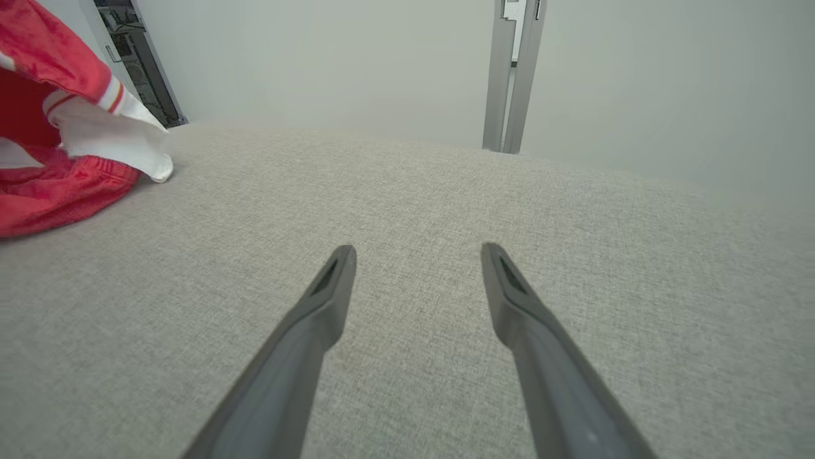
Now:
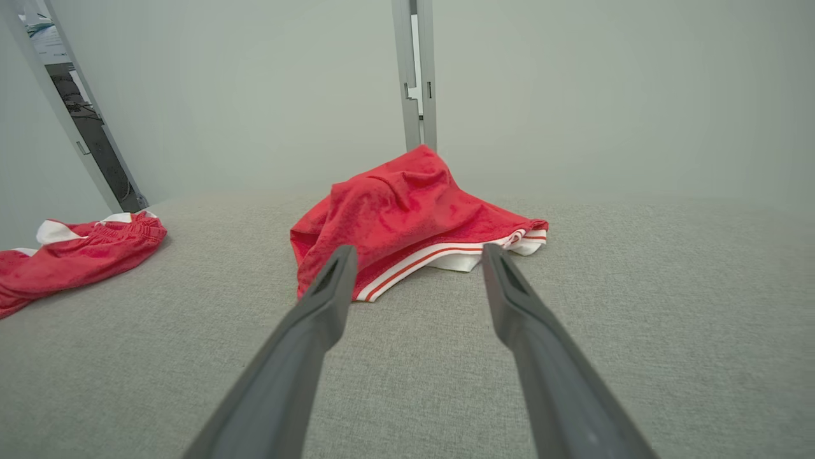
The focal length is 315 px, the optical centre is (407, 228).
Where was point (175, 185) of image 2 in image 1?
[215, 109]
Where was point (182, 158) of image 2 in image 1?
[222, 78]
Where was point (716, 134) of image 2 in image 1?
out of view
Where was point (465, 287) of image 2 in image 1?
[628, 406]
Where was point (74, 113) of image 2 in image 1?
[112, 15]
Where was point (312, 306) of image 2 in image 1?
on the gripper
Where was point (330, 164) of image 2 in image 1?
[386, 102]
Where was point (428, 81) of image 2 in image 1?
out of view
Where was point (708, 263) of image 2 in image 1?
out of view
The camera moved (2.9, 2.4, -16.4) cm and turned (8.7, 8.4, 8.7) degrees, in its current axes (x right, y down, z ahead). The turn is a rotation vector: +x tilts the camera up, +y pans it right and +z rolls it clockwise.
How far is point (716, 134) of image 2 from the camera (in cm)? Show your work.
Same point in image 1: out of view, so can't triangulate
Depth by eye ≈ 64.1 cm
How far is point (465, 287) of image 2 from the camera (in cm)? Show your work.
Same point in image 1: (628, 406)
Lens distortion: small
Without the rotation = (628, 406) rotated by (-8.7, -8.4, -8.7) degrees = (608, 420)
Disparity in x = 608 - 465 = 143 px
Pixels from centre = 608 - 407 = 201 px
Depth = (focal length * move right - pixels from centre * move ahead) / disparity = (315 * 2.9 - 201 * (-16.4)) / 143 = (913.5 - (-3296.4)) / 143 = 4209.9 / 143 = 29.4 cm
